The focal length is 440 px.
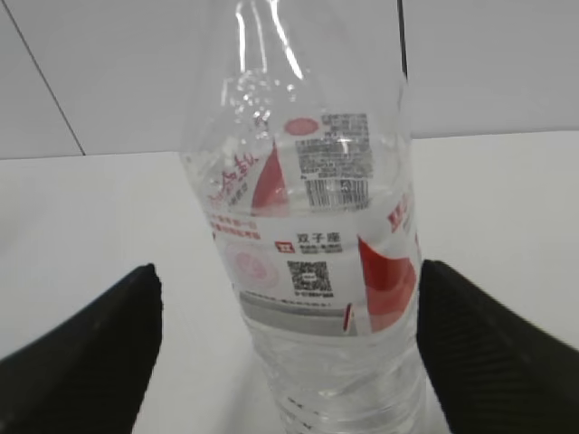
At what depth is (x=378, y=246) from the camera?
0.117m

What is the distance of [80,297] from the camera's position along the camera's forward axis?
32.0cm

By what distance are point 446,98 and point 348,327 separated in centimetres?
30.9

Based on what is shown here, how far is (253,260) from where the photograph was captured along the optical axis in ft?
0.414

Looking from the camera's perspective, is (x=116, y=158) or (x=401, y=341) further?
(x=116, y=158)

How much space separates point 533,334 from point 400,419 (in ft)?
0.361

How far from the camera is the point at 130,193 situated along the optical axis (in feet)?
1.423

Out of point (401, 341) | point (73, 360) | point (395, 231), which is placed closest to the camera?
point (73, 360)

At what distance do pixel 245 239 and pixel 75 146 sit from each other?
48.6 centimetres

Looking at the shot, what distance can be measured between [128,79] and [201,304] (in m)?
0.280

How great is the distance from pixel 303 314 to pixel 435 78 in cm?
30.9

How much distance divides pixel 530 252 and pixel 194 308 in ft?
0.683

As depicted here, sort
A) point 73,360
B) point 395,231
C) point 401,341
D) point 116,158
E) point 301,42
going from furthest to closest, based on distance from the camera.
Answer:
point 116,158
point 301,42
point 395,231
point 401,341
point 73,360

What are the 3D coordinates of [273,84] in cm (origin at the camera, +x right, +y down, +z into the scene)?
(-1.7, -11.0, 42.0)

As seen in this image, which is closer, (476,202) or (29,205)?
(476,202)

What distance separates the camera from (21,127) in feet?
1.772

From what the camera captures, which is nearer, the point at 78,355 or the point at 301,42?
the point at 78,355

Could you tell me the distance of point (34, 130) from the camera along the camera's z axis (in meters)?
0.537

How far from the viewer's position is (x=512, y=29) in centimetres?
34.5

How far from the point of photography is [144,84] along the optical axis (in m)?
0.458

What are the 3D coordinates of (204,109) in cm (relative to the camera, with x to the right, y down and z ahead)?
(-8.9, -9.3, 45.6)

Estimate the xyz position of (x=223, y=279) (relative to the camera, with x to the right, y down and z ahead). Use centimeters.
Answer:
(-4.7, 5.4, 30.2)

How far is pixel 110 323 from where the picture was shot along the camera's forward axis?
0.087m
